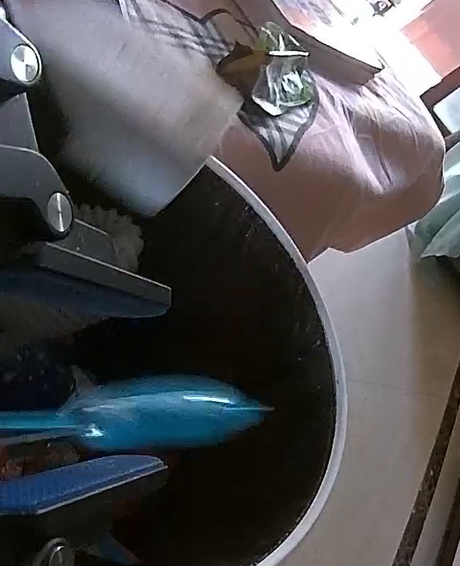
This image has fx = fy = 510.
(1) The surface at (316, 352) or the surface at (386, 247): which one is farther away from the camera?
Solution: The surface at (386, 247).
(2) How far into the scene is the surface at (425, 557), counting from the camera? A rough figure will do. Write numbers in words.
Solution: Ninety-two centimetres.
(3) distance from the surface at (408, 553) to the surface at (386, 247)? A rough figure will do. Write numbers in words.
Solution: Eighty-eight centimetres.
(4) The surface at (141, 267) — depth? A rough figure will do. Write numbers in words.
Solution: Twenty-six centimetres.
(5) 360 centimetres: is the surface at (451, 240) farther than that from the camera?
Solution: No.
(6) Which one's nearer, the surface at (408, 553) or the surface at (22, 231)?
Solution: The surface at (22, 231).
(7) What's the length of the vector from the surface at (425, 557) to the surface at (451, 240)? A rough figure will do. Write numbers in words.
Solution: Ninety-six centimetres.
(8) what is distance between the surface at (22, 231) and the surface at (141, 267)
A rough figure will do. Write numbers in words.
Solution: Eighteen centimetres.
